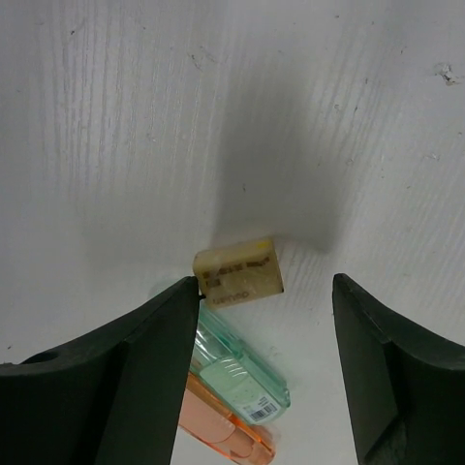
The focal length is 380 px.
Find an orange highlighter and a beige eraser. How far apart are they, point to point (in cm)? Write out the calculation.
Orange highlighter: pixel (222, 426), depth ≈ 18.7 cm
Beige eraser: pixel (239, 271), depth ≈ 15.0 cm
Difference in the image plane ≈ 8.1 cm
Depth difference = 18.7 - 15.0 = 3.7 cm
Total distance = √(difference in the image plane² + depth difference²) = √(8.1² + 3.7²) = 8.9 cm
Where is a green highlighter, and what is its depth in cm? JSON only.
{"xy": [241, 372], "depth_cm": 17.4}
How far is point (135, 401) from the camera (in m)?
0.085
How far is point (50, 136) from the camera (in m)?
0.133
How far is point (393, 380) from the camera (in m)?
0.072
